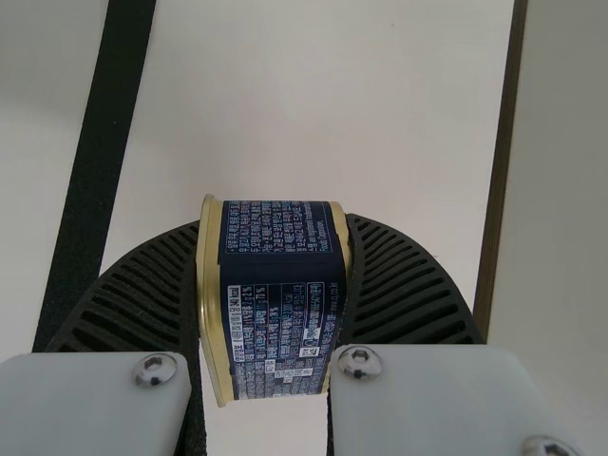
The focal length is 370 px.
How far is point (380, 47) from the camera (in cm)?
28.8
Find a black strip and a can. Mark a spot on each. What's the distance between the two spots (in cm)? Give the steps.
Black strip: at (108, 124), depth: about 21.9 cm
Can: at (280, 303), depth: about 10.3 cm
Gap in the image plane: about 13.7 cm
Depth gap = 21.9 - 10.3 = 11.6 cm
Distance = sqrt(gap in the image plane^2 + depth gap^2) = sqrt(13.7^2 + 11.6^2) = 18.0 cm
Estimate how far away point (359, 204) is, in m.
0.28
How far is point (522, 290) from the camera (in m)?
0.34
